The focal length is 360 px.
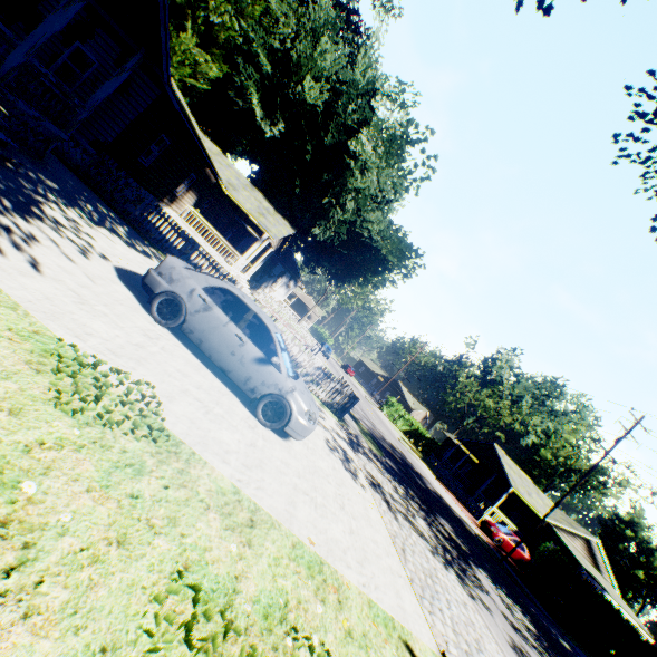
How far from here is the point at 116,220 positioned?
12.6 metres

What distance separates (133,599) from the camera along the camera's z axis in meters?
2.44

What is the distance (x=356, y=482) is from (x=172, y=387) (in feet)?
20.1

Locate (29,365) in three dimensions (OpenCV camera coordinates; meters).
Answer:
(-2.93, 0.37, 3.53)

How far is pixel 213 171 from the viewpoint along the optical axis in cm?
2003

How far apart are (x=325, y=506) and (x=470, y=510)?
36.6 meters

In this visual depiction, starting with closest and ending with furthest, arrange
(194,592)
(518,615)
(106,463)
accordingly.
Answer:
(194,592) < (106,463) < (518,615)

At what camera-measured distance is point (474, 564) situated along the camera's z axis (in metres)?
13.4

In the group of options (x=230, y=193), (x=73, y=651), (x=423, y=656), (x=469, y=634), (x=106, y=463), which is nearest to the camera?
(x=73, y=651)

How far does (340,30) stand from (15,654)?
209 feet

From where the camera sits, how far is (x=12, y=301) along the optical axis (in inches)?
164

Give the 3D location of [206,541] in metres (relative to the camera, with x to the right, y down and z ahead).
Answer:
(-1.19, 2.09, 3.44)

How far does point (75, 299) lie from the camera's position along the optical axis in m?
5.41

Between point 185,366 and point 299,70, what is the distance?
2893 centimetres

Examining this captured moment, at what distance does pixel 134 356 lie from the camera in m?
5.41

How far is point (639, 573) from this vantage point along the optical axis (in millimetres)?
52481

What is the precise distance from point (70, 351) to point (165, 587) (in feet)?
9.55

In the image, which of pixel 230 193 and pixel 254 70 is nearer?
pixel 230 193

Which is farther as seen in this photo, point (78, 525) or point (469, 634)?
point (469, 634)

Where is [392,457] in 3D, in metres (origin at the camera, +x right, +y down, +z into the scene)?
(3.60, 7.38, 19.92)

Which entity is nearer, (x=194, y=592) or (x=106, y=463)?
(x=194, y=592)

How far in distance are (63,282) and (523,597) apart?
878 inches

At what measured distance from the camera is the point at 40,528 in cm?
236
